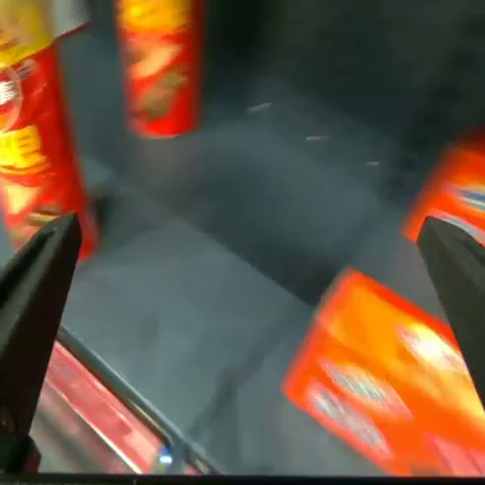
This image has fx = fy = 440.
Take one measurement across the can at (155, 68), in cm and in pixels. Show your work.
True size ≈ 6.6 cm
Endpoints: (124, 68), (200, 68)
Size in the image = 200 - 124 = 76 px
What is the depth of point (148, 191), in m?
0.376
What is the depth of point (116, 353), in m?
0.295
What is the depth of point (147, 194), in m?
0.374
